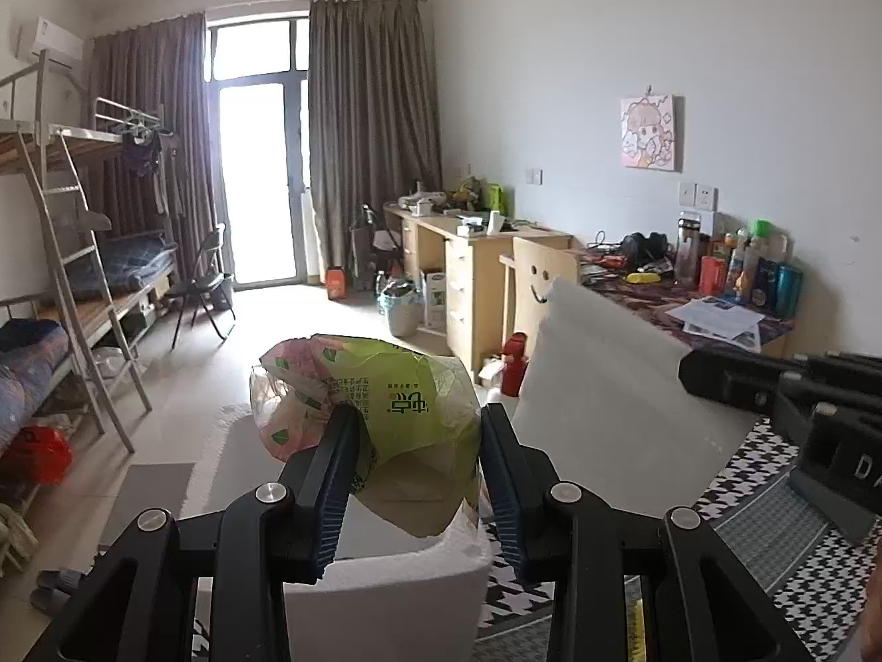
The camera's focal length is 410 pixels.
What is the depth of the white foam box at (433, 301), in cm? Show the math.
Real size ≈ 37.1 cm
Endpoints: (433, 272), (433, 329)
Apparent size = 329 − 272 = 57 px
Depth = focal length × real size / apparent size = 410 × 37.1 / 57 = 266.9 cm
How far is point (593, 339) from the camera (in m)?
0.179
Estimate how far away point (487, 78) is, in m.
2.525
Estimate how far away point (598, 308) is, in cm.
18.0
